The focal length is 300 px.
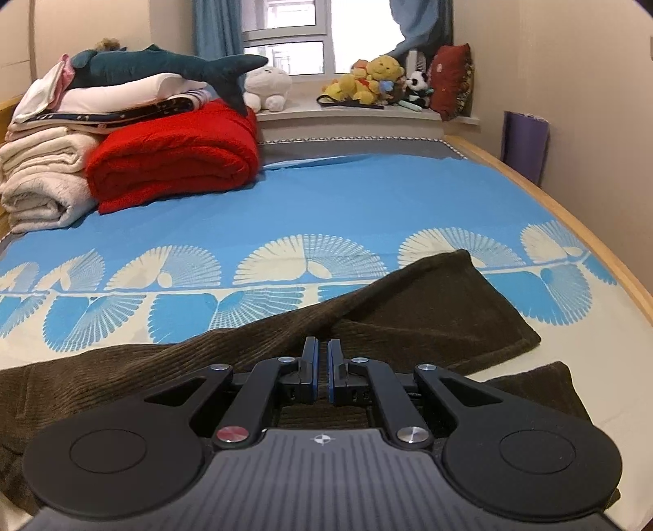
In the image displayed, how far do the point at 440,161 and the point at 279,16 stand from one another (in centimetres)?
159.9

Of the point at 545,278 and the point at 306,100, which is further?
the point at 306,100

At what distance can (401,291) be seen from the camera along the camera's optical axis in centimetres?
46.4

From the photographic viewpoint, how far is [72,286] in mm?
518

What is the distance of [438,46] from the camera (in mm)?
1241

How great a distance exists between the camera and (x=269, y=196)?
2.619 ft

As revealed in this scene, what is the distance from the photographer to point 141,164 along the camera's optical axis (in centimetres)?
72.3

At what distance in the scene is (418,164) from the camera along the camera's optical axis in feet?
3.095

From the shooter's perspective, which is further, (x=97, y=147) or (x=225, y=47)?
(x=225, y=47)

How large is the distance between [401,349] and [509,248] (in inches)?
14.28

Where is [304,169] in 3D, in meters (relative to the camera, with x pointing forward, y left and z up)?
(0.948, 0.073, 0.347)

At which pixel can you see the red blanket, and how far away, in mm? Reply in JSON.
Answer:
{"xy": [172, 159], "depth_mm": 733}

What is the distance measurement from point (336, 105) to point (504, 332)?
1.255m

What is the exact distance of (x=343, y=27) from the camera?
4.984 feet

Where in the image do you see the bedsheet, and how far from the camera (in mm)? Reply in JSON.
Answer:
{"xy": [327, 196], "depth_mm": 770}

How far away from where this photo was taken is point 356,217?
2.227 ft

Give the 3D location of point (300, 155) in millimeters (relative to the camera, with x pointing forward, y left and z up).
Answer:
(1039, 93, 437)

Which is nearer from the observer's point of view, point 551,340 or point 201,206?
point 551,340

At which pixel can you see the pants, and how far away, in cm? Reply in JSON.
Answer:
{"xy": [408, 311], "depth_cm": 43.0}

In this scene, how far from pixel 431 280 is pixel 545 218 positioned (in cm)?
43.3
